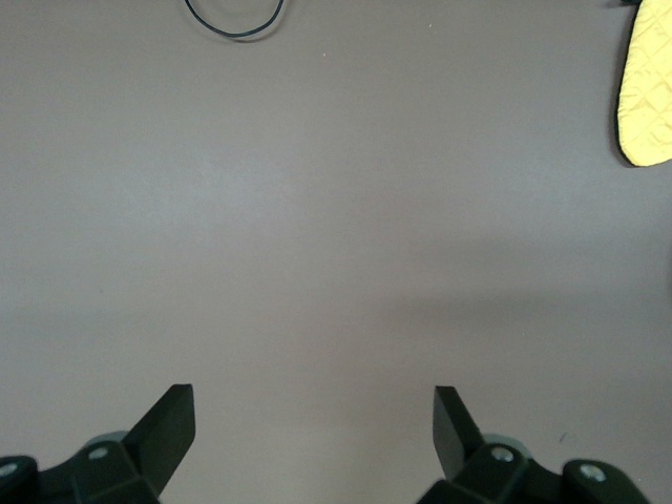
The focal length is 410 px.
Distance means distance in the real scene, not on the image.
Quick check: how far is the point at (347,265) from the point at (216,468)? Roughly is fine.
39 centimetres
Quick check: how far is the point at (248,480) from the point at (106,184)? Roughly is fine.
51 centimetres
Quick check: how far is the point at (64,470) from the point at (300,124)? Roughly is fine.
55 centimetres
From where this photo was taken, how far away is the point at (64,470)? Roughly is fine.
10 centimetres
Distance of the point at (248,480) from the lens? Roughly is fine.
65 centimetres
